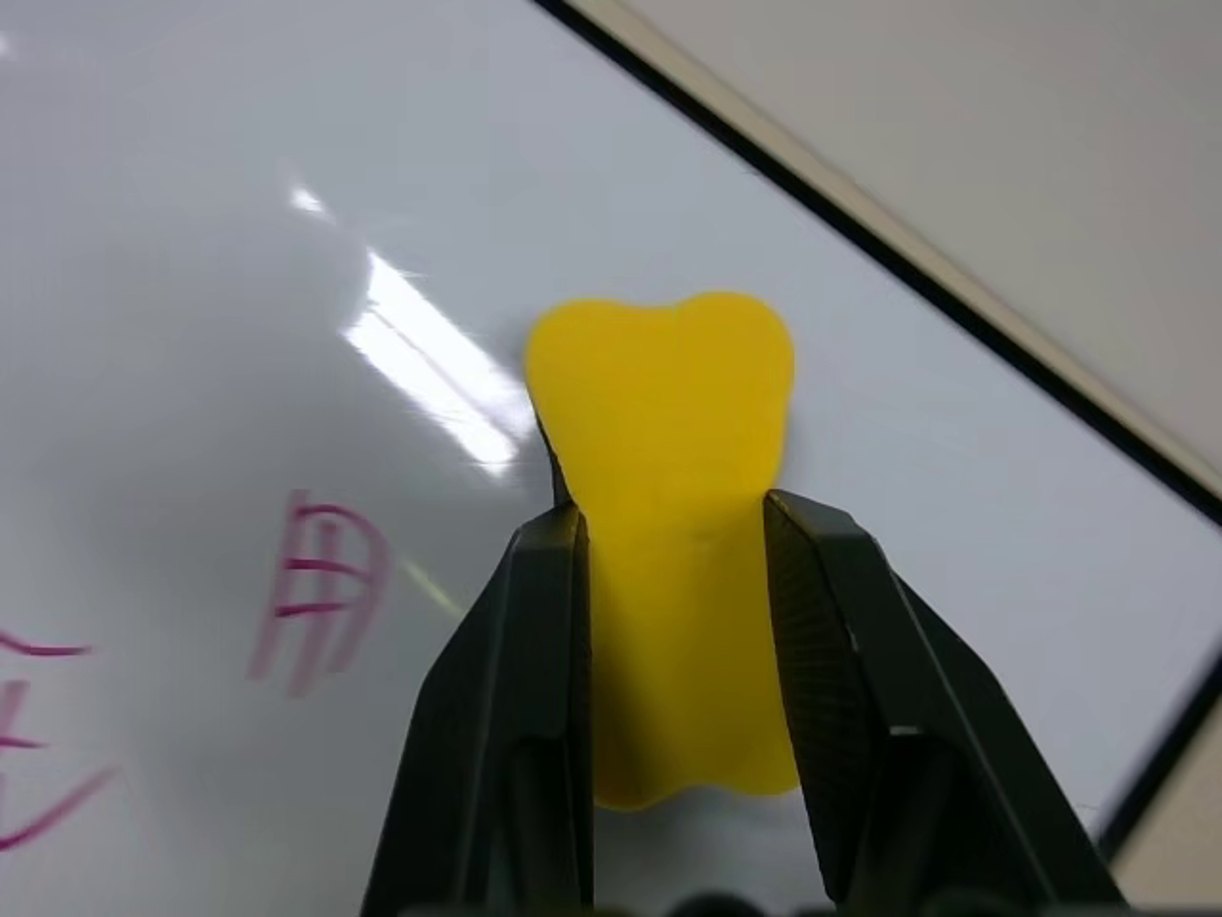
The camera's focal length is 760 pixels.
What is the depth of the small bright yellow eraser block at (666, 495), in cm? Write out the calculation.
Actual span ≈ 6.4 cm
Endpoints: (656, 307), (684, 788)
Apparent span = √((684 - 656)² + (788 - 307)²) = 482 px
Distance = focal length × actual span / apparent span = 760 × 6.4 / 482 = 10.1 cm
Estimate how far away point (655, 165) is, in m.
0.13
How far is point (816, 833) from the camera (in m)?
0.08
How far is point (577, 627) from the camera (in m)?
0.07
